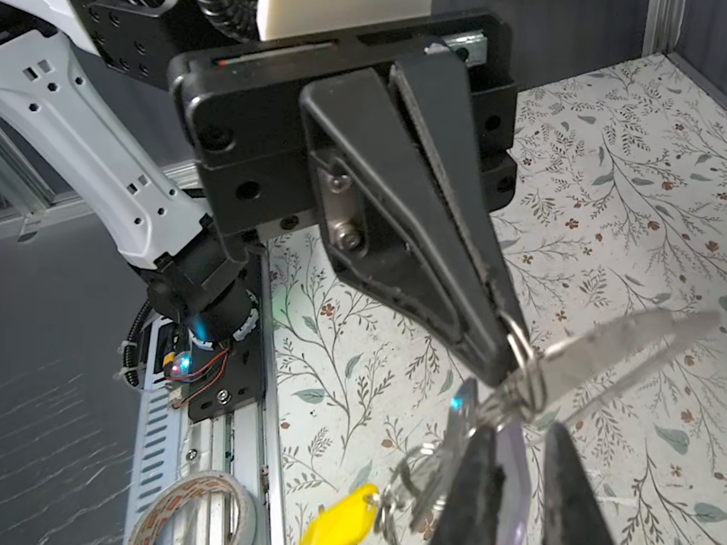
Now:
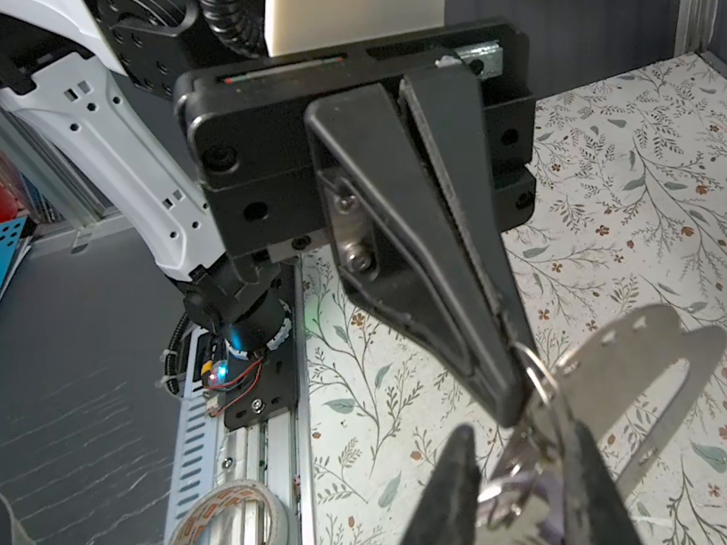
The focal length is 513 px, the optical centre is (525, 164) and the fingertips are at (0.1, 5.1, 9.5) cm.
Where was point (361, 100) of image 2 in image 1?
[354, 83]
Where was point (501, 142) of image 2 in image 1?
[485, 127]
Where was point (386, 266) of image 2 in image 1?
[375, 243]
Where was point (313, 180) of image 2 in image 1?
[305, 160]
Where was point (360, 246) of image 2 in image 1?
[349, 225]
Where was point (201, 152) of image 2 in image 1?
[198, 131]
